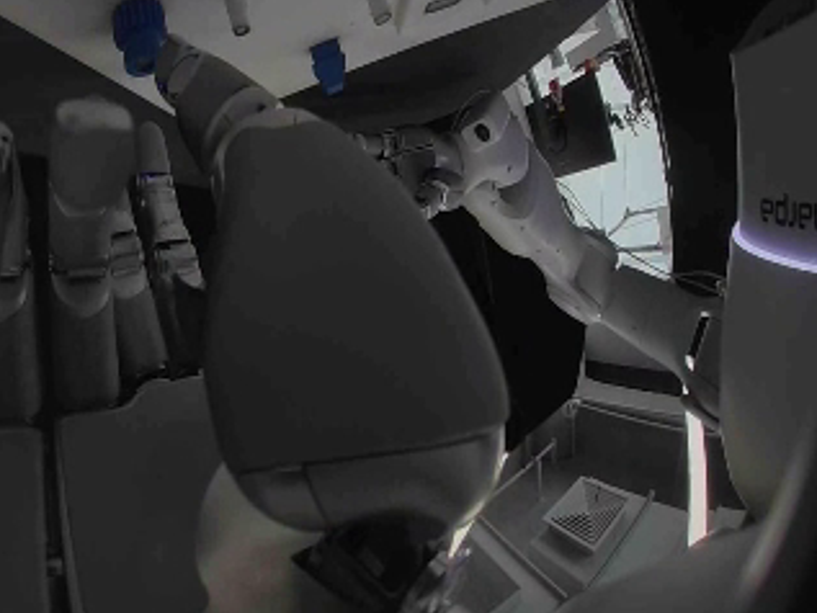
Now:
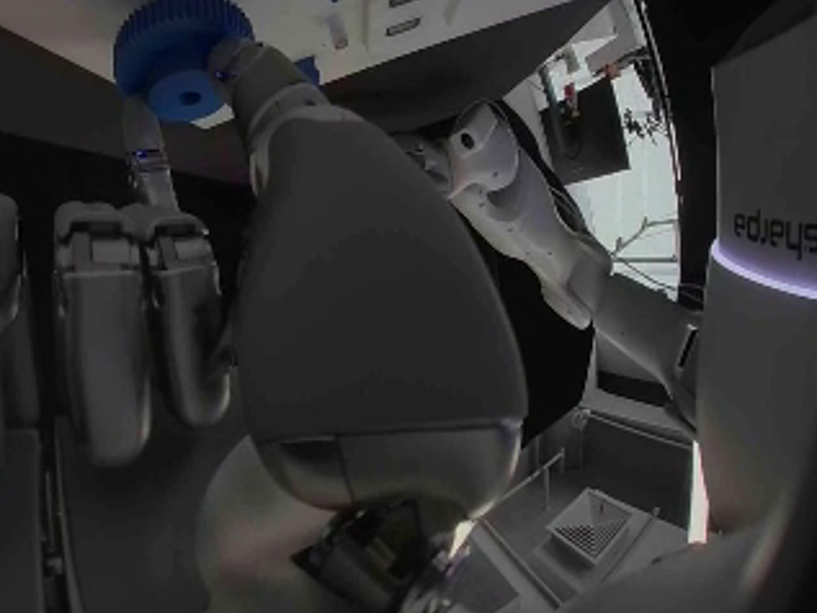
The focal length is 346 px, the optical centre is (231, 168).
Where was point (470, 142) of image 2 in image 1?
[486, 135]
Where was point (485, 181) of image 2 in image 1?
[499, 176]
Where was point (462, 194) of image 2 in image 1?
[474, 192]
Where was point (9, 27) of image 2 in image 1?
out of view
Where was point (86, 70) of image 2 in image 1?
[56, 52]
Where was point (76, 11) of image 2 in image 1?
out of view
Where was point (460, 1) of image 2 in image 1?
out of view
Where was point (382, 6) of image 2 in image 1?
out of view
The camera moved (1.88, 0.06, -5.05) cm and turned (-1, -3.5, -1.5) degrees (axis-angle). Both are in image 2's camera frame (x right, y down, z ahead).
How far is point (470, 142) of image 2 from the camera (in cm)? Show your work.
Same point in image 1: (486, 135)
Lens distortion: too large to triangulate
Estimated depth ≈ 35.3 cm
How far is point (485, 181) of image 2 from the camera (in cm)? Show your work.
Same point in image 1: (499, 176)
Lens distortion: too large to triangulate
Estimated depth ≈ 35.7 cm
